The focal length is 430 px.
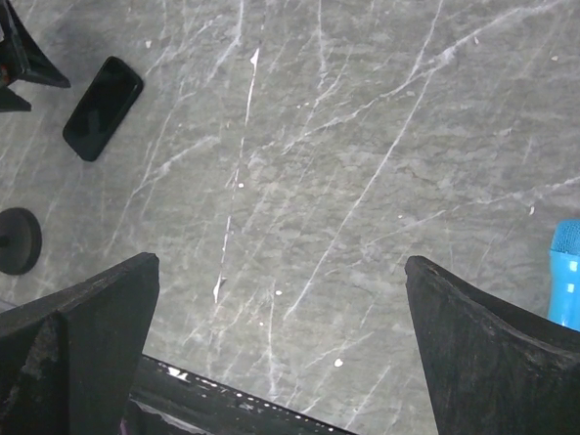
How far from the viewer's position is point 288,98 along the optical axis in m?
0.519

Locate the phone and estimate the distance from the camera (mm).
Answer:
(104,108), 621 mm

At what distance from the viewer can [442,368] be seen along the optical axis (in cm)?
11.2

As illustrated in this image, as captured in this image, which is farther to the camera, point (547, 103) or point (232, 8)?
point (232, 8)

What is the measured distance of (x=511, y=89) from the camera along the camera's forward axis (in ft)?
1.397

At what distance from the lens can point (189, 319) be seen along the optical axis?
567 mm

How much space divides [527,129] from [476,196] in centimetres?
8.3

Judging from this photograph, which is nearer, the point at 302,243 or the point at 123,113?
the point at 302,243

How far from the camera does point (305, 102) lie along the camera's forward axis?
51.0cm

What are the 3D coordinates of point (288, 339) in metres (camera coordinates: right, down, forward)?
(-0.002, 0.147, 0.513)

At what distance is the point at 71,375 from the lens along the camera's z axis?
0.094 m

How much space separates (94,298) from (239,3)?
53.6cm

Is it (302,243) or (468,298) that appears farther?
(302,243)

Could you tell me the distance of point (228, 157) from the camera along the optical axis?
54.9cm

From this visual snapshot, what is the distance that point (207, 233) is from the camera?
558mm

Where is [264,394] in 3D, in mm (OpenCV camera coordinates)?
(-31, 216, 523)

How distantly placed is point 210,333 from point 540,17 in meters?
0.519

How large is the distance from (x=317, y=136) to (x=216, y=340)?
289mm
